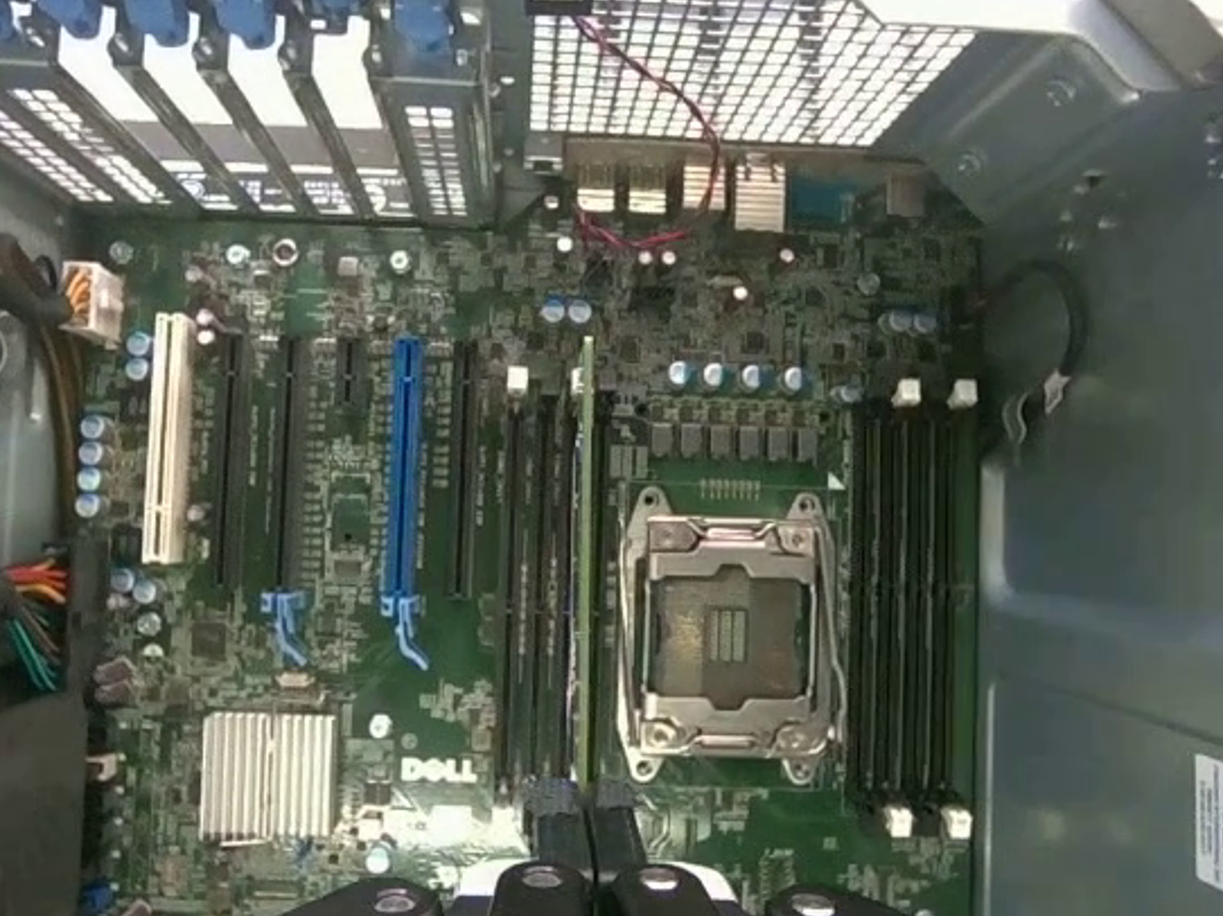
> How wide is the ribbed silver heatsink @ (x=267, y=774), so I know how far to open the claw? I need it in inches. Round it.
2
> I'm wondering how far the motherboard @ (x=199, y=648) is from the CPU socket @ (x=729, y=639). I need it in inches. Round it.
7
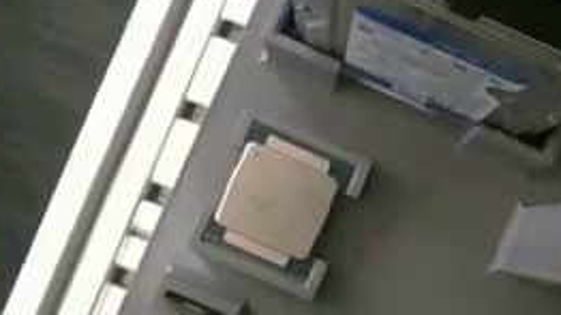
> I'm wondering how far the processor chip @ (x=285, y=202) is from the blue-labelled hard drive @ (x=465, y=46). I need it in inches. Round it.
5
